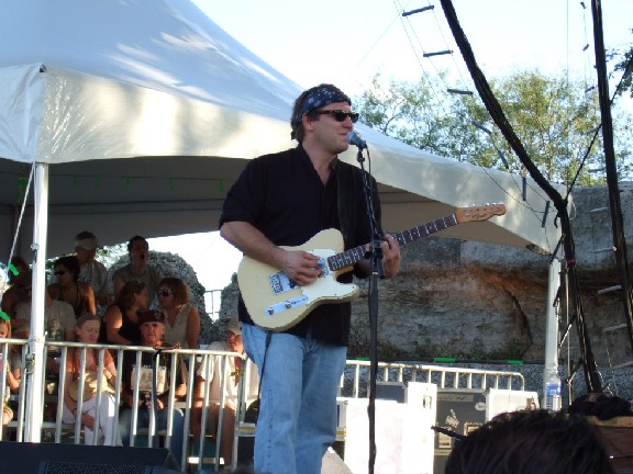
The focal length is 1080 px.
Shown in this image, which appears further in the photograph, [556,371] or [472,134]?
[472,134]

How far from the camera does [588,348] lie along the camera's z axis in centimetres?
942

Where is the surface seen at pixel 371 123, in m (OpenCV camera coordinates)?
(2.14, -4.38, 41.43)

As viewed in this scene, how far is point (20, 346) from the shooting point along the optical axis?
7.26 meters

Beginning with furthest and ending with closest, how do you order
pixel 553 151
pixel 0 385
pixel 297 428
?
pixel 553 151 → pixel 0 385 → pixel 297 428

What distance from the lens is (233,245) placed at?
15.9 ft

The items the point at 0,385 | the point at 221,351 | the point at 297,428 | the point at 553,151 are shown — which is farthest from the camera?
the point at 553,151

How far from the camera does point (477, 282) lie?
17.5 metres

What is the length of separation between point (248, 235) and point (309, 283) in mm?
343

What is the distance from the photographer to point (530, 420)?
1.59 m

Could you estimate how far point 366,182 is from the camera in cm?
469

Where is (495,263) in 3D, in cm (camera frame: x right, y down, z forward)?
(283, 43, 1702)

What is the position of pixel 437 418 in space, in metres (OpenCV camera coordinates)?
(0.95, 1.42, 8.43)

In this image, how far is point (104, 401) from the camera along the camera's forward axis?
22.9 feet

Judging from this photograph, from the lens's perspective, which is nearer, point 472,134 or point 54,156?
point 54,156

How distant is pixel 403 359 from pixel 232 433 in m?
9.91

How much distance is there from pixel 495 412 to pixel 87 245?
12.5ft

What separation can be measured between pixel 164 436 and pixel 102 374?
0.85 metres

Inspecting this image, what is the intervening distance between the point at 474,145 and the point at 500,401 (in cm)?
3171

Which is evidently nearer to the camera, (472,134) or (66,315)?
(66,315)

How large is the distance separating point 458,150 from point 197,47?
3286cm

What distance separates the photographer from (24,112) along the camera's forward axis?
5.45 metres

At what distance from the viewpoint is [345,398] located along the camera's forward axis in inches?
288
